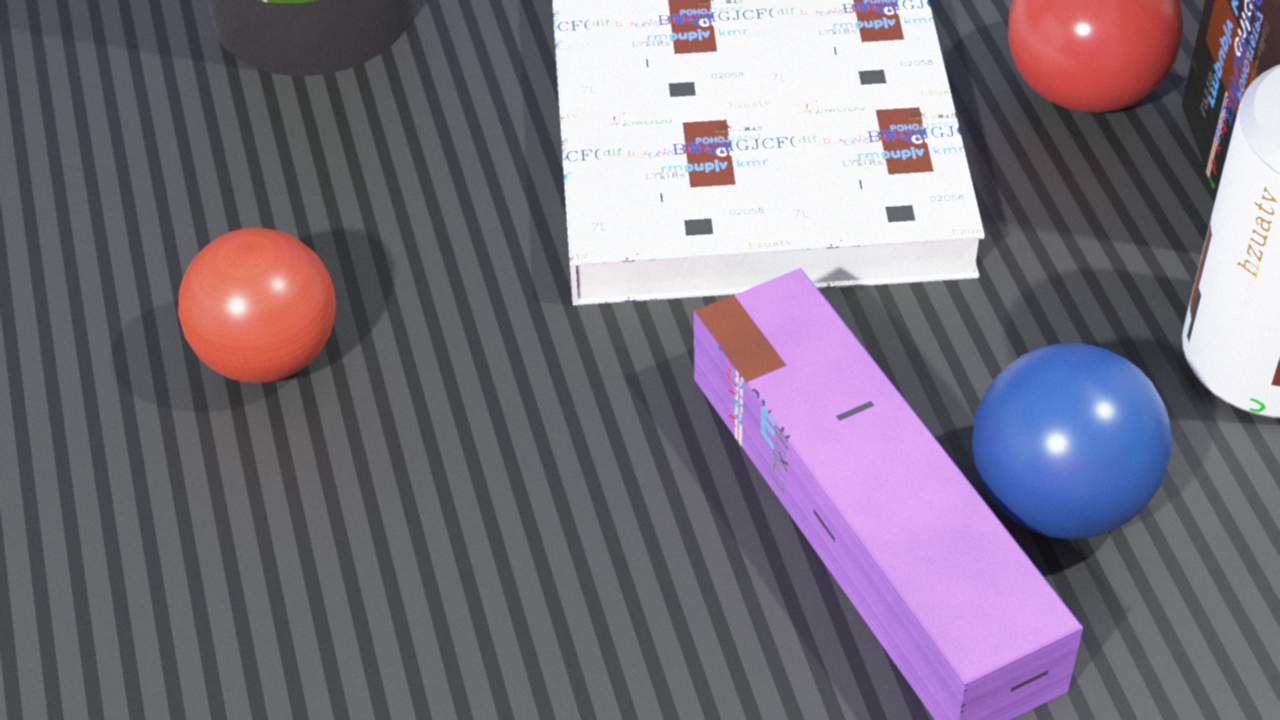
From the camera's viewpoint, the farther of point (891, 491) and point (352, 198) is point (352, 198).
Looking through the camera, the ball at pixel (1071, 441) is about seventy-one centimetres away.
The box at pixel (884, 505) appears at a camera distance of seventy-two centimetres.
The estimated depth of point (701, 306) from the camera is eighty-three centimetres.
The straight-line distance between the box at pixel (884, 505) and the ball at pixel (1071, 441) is six centimetres.
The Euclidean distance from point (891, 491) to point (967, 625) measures six centimetres.
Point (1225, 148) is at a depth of eighty-five centimetres.
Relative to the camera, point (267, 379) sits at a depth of seventy-nine centimetres.
